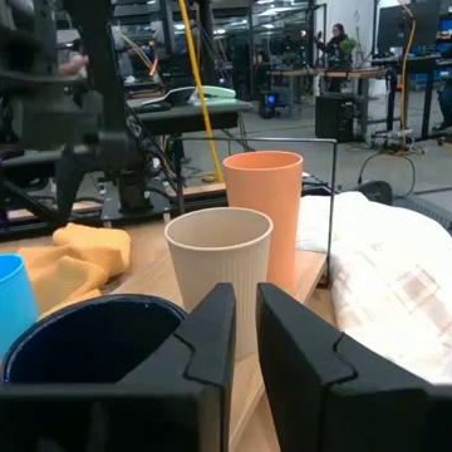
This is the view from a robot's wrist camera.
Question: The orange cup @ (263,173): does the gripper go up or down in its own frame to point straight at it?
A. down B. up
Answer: A

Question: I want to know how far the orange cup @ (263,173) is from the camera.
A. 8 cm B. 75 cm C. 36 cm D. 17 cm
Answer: C

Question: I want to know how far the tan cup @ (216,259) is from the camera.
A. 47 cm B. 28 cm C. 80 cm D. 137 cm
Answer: B

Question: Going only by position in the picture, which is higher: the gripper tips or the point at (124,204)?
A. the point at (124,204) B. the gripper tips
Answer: A

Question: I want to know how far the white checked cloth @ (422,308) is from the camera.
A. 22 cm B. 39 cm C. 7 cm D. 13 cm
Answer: B

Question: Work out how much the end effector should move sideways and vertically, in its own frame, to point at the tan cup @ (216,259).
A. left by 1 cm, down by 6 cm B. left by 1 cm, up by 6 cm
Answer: A

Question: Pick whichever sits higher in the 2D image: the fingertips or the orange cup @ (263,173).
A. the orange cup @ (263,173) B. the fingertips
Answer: A

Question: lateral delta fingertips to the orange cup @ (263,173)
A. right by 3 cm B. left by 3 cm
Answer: A

